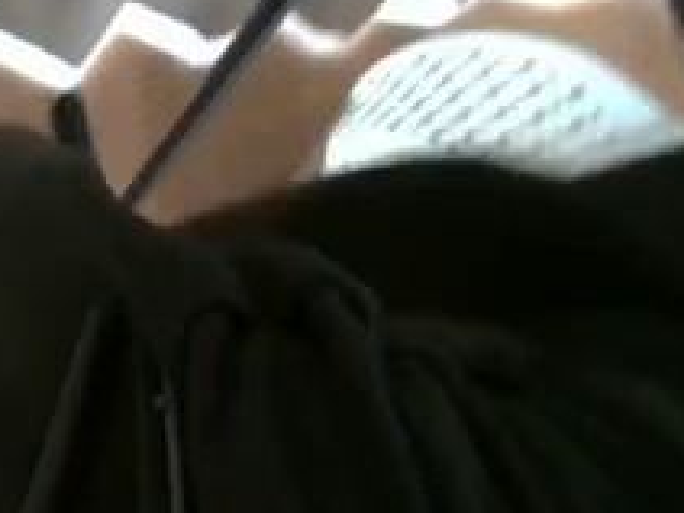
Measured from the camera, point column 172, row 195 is 1.4 m away.
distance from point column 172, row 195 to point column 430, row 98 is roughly 0.3 m
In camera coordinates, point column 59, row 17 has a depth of 1.2 m.
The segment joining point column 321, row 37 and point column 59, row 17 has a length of 0.4 m.
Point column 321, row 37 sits 1.6 m from the camera.
